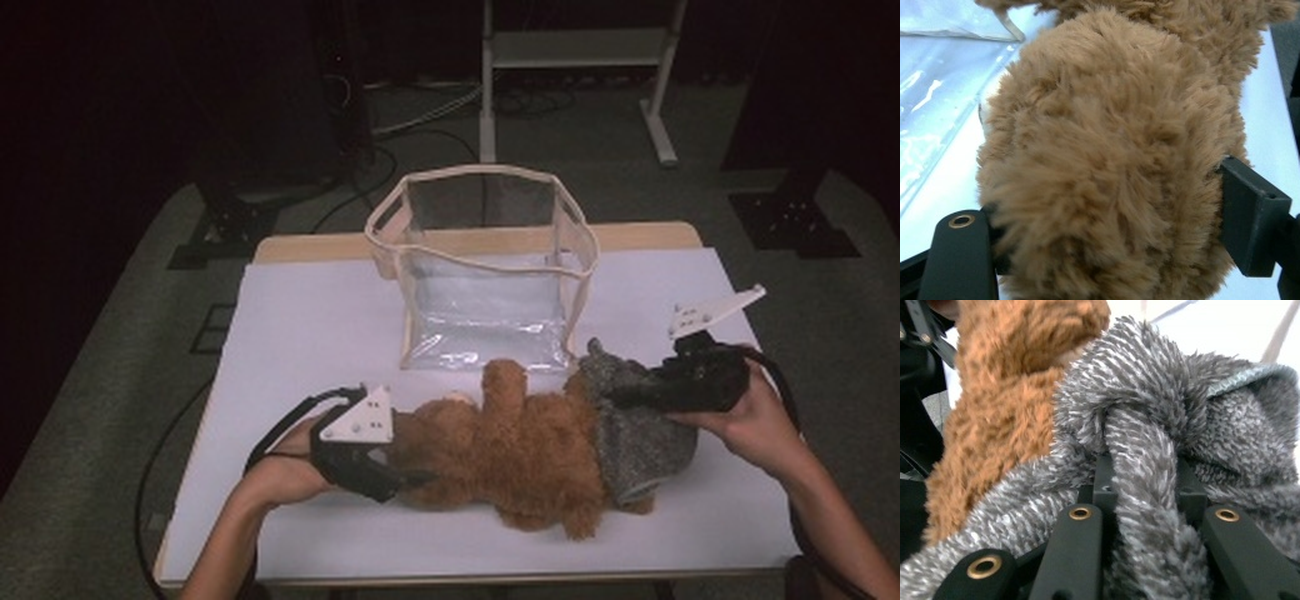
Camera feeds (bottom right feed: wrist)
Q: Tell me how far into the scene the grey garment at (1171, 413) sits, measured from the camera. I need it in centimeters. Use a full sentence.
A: Along the camera's viewing axis, the grey garment at (1171, 413) is 8.3 cm out.
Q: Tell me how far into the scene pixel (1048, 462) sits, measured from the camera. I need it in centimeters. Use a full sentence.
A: Along the camera's viewing axis, pixel (1048, 462) is 10.3 cm out.
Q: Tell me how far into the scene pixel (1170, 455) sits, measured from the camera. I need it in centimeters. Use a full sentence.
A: Along the camera's viewing axis, pixel (1170, 455) is 7.9 cm out.
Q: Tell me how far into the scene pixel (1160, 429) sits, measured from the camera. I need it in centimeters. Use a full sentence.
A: Along the camera's viewing axis, pixel (1160, 429) is 8.3 cm out.
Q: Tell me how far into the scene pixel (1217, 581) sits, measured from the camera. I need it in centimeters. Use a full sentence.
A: Along the camera's viewing axis, pixel (1217, 581) is 6.2 cm out.
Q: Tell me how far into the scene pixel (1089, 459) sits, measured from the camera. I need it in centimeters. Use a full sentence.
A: Along the camera's viewing axis, pixel (1089, 459) is 9.8 cm out.
